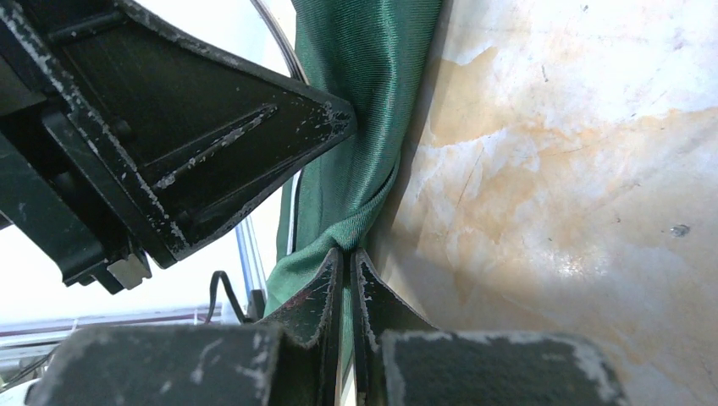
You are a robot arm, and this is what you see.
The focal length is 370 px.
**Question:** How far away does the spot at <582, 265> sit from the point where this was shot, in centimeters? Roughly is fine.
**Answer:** 8

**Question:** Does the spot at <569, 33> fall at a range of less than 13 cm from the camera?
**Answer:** yes

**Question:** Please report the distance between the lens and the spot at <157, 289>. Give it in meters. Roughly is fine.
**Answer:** 0.60

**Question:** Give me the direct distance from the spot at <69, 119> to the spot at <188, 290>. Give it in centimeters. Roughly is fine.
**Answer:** 61

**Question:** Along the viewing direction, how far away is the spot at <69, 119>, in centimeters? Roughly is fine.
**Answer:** 8

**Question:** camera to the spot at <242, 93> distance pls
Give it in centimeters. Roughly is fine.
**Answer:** 11

